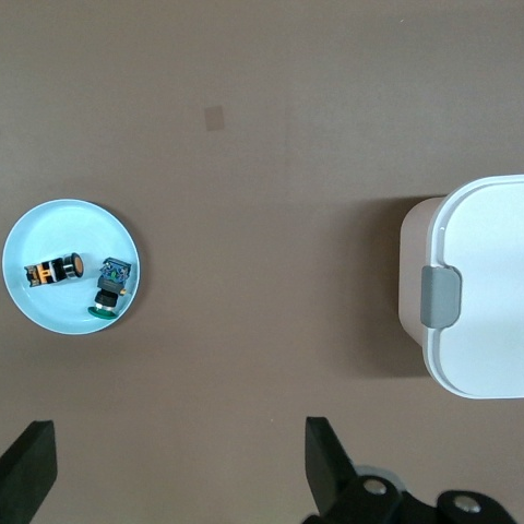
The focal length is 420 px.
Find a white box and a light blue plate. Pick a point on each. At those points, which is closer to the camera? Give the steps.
White box: pixel (501, 284), depth ≈ 42.4 cm
Light blue plate: pixel (66, 314), depth ≈ 59.5 cm
Depths: 42.4 < 59.5
Closer to the camera: white box
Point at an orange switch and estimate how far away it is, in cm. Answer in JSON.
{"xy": [55, 271], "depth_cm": 55.1}
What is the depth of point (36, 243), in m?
0.58
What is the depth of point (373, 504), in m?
0.10
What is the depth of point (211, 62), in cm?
53.5
